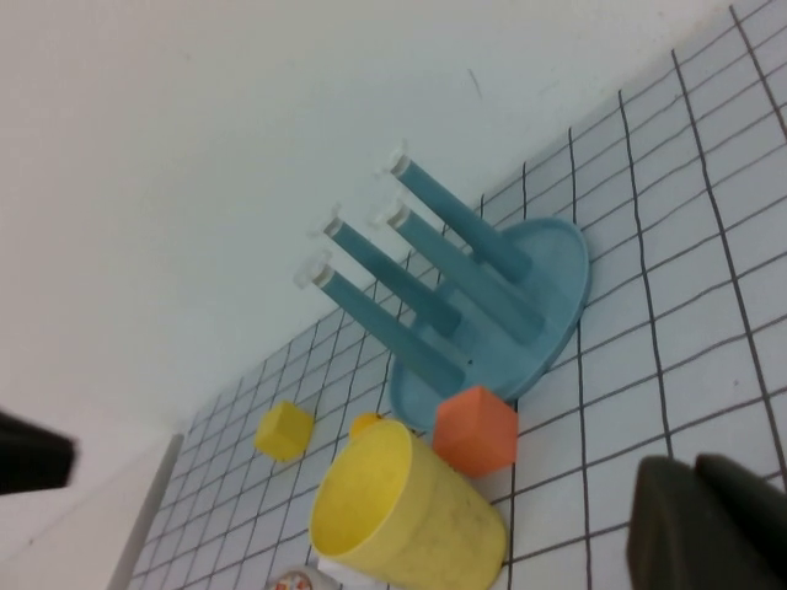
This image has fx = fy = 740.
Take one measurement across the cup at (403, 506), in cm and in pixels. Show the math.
Physical size ~ 9.5 cm
Opposite edges: (326, 475), (506, 548)
Apparent size = sqrt((506 - 326)**2 + (548 - 475)**2) = 194 px
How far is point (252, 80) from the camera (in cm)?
56.3
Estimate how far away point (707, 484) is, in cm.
10.1
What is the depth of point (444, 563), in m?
0.333
